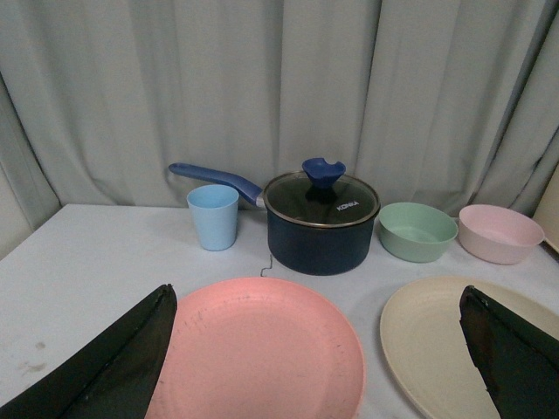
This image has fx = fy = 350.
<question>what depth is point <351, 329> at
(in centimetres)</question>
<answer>38.0 centimetres.</answer>
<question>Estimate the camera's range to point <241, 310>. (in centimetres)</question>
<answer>43.8 centimetres.</answer>
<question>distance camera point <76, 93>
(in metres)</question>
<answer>0.528 metres.</answer>
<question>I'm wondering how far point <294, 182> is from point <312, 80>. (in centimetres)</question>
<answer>15.1 centimetres.</answer>
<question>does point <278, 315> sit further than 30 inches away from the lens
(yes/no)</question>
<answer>No.</answer>
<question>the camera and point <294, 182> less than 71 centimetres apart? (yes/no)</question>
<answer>Yes.</answer>
